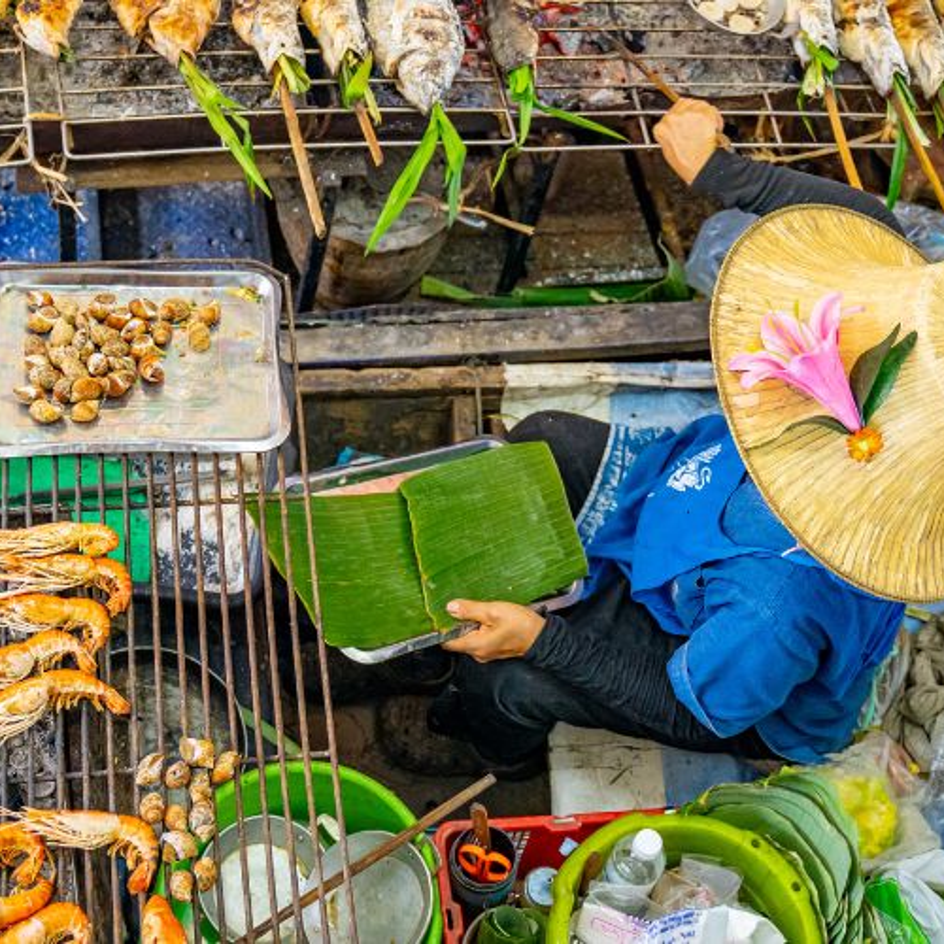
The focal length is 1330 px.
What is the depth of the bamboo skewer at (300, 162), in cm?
348.4
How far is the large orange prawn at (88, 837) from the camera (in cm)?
278.7
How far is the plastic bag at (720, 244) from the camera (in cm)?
461.3
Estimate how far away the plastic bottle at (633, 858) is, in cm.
317.2
